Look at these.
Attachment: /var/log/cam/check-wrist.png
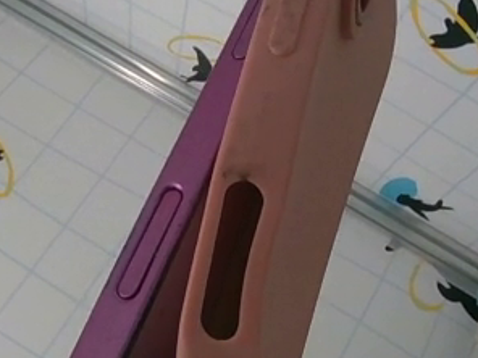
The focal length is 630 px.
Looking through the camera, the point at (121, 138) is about 35.4 inches away.
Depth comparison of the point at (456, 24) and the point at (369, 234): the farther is the point at (369, 234).
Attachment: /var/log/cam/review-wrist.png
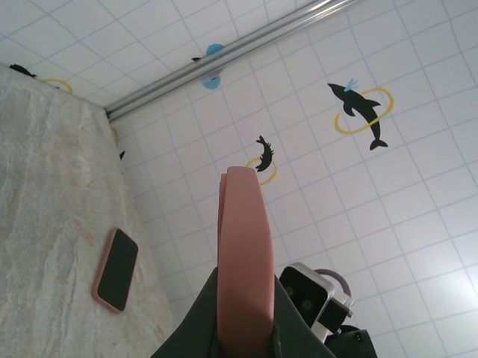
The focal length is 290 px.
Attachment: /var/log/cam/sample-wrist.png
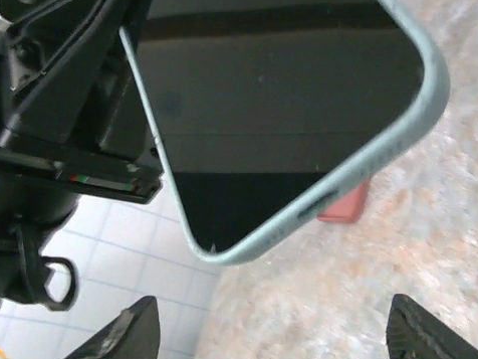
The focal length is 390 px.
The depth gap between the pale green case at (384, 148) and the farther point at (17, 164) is 3.5 inches.
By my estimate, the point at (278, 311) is 17.9 inches from the camera.
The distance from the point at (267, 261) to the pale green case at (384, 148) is 18.5 inches.
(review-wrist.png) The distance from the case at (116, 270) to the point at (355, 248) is 19.5 inches.
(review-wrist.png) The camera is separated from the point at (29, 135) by 18.4 inches.
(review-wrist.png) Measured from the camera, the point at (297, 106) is 26.9 inches away.
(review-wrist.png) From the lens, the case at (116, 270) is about 20.4 inches away.
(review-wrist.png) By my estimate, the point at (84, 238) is 19.3 inches from the camera.
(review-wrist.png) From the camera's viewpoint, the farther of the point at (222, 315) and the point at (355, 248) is the point at (355, 248).
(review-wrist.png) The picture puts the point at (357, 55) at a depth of 25.9 inches.
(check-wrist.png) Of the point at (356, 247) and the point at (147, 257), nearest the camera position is the point at (147, 257).
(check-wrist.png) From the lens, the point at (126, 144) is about 35.3 inches away.
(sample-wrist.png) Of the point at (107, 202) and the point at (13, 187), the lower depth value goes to the point at (13, 187).
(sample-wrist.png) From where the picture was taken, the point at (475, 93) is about 11.6 inches away.
